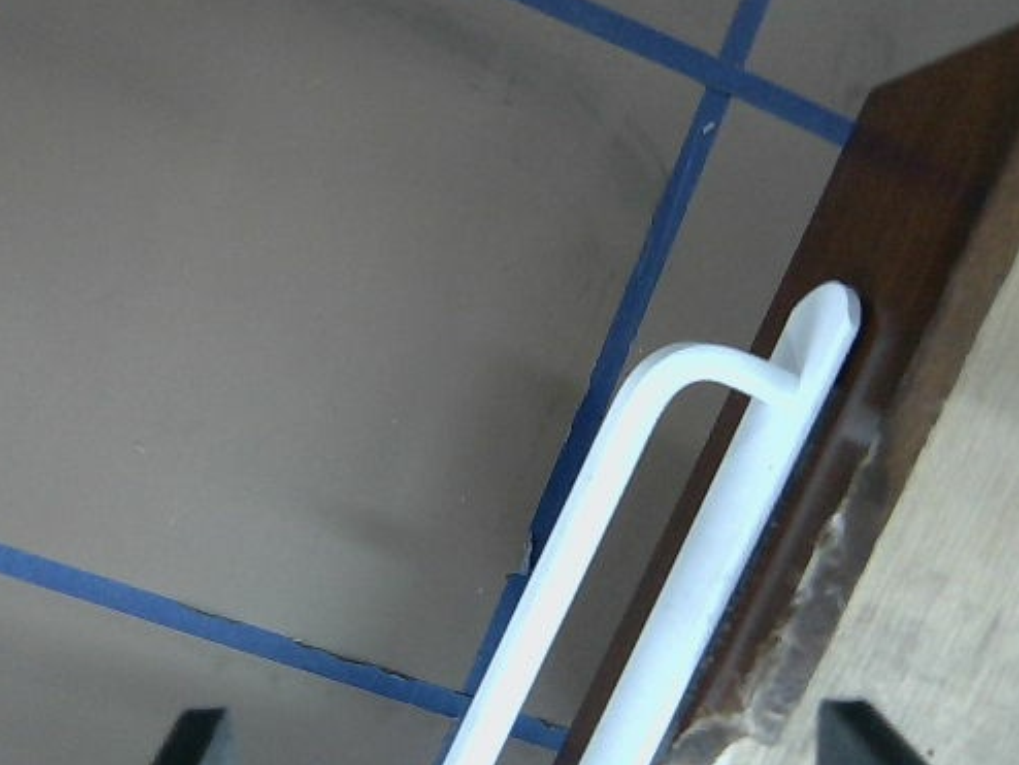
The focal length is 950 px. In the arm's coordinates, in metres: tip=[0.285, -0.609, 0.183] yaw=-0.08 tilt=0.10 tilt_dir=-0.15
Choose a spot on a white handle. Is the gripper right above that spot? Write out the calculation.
White handle: at (786, 384)
Spot straight below the gripper: (431, 489)
Offset right in the image ~ 0.061 m
Offset up in the image ~ 0.052 m
Image right, in the arm's axes = (cos(yaw), sin(yaw)) = (cos(-0.08), sin(-0.08)) = (0.997, -0.080)
Image up, in the arm's axes = (-sin(yaw), cos(yaw)) = (0.080, 0.997)
Move = offset right * image right + offset up * image up = 0.061 * (0.997, -0.080) + 0.052 * (0.080, 0.997) = (0.065, 0.047) m
Target = tip + move = (0.285, -0.609) + (0.065, 0.047) = (0.350, -0.562) m
Distance to move = sqrt(0.065**2 + 0.047**2) = 0.080 m
Lined up (within 0.02 m)? 0.080 >= 0.02, so no
